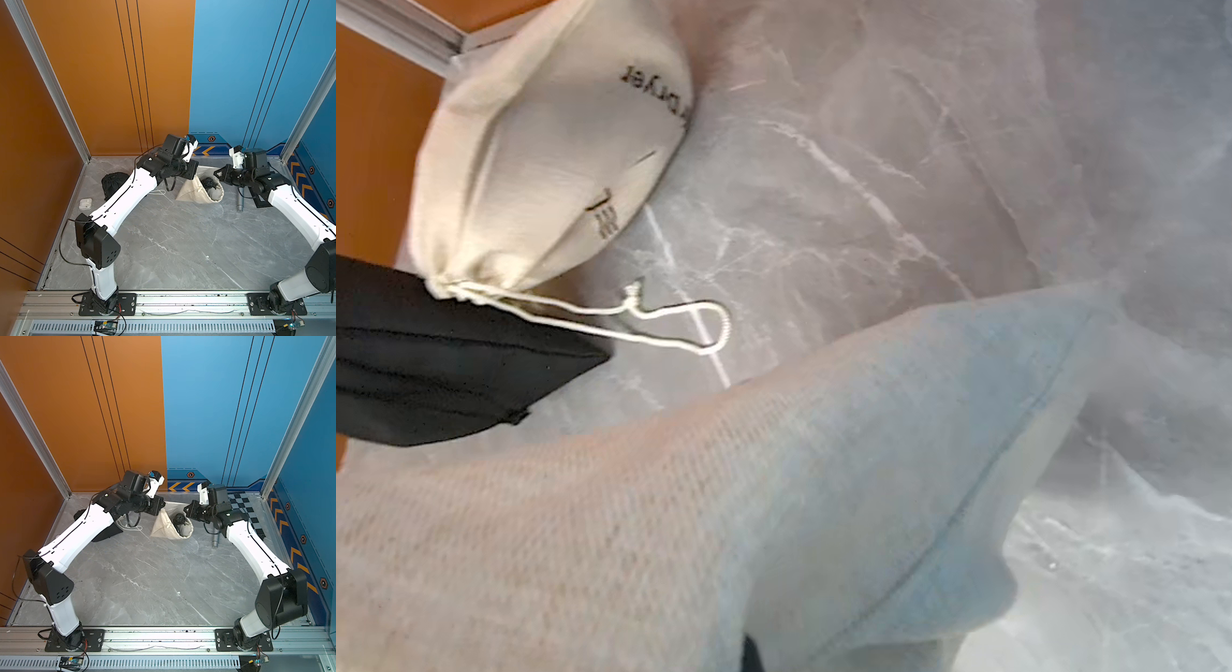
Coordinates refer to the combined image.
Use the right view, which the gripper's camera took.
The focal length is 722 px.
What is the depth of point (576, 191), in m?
0.418
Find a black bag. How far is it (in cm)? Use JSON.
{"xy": [390, 351], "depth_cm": 42.2}
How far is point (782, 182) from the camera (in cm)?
43.2
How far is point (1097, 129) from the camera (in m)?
0.324
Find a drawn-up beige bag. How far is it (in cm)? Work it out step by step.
Location: (549, 138)
Endpoints: (411, 193), (676, 152)
Size in the image = sqrt((676 - 411)**2 + (193 - 152)**2) = 268 px
True size ~ 16.4 cm
Distance from the camera = focal length * true size / size in the image = 722 * 16.4 / 268 = 44.2 cm
